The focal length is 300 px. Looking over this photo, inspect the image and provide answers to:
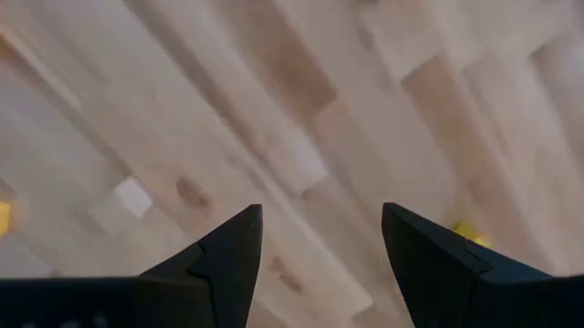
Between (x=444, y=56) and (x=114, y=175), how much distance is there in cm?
28.9

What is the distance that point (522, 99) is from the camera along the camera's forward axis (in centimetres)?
24.1

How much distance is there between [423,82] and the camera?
23.5cm

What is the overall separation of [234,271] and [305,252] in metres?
0.215

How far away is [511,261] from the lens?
6.3 centimetres

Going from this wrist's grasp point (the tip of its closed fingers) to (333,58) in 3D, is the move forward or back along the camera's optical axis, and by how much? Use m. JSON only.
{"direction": "forward", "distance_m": 0.119}

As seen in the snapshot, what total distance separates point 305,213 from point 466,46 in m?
0.189

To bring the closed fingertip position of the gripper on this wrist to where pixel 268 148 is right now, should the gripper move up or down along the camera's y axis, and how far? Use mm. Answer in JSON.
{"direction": "up", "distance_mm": 32}

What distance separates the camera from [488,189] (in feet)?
0.866

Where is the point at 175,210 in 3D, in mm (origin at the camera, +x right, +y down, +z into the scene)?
(-108, 42, 264)

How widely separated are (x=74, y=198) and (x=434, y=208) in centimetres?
32.2

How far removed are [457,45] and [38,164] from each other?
357 millimetres

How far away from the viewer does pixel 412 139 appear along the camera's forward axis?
0.249 metres

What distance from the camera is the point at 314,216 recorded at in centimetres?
26.8

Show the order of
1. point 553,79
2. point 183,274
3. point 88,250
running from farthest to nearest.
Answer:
1. point 88,250
2. point 553,79
3. point 183,274

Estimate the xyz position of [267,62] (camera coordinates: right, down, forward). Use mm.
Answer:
(-22, -79, 228)

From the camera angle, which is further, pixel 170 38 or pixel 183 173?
pixel 183 173

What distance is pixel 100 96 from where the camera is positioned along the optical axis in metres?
0.233

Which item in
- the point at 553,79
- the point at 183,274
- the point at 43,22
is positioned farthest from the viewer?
the point at 553,79

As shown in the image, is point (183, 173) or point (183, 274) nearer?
point (183, 274)

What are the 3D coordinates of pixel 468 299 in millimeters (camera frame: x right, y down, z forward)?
(35, 28, 60)

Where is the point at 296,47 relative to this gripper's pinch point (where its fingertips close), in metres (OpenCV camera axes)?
(-0.011, -0.108, 0.116)

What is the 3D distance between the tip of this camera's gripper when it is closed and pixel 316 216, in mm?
161

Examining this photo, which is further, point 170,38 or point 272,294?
point 272,294

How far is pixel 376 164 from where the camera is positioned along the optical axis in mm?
254

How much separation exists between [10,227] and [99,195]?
9.0 cm

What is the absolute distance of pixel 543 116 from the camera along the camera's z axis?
0.806 ft
